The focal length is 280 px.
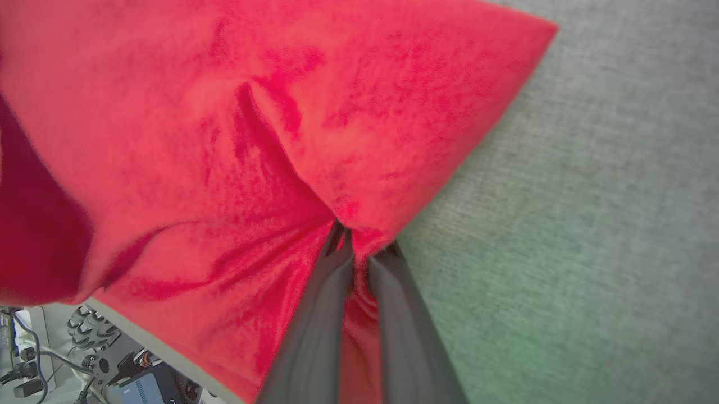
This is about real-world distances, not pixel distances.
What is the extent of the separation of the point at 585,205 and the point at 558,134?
2.0 centimetres

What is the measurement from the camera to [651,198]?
0.218 feet

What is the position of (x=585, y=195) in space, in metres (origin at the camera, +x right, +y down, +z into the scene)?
(0.060, -0.001, 0.071)

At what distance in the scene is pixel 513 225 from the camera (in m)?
0.080

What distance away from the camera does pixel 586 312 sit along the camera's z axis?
0.246 ft

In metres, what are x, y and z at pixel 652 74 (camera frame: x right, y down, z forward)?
(0.072, -0.030, 0.063)

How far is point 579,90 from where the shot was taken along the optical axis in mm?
69

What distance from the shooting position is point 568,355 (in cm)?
7.8

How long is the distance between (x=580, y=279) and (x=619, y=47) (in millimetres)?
61

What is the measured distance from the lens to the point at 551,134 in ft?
0.239

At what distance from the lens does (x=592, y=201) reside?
0.233 feet

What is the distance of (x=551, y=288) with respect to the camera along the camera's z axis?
0.078 m

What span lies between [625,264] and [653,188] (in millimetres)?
21

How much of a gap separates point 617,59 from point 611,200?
3.5 cm

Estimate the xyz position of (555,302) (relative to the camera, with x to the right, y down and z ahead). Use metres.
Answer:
(0.057, 0.030, 0.078)

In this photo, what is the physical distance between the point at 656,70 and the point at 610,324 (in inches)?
2.62

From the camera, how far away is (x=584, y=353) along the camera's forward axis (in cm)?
7.6
